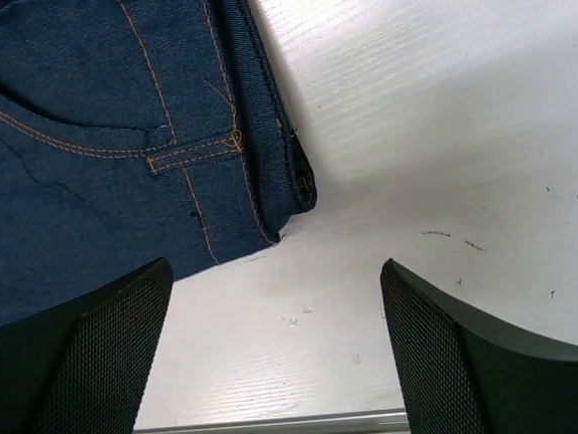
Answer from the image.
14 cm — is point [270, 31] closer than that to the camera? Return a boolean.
False
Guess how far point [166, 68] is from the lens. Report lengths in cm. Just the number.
19.5
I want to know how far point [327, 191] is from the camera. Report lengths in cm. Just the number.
22.4
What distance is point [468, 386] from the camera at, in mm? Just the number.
77
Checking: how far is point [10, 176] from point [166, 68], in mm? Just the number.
137
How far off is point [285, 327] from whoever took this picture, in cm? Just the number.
28.2
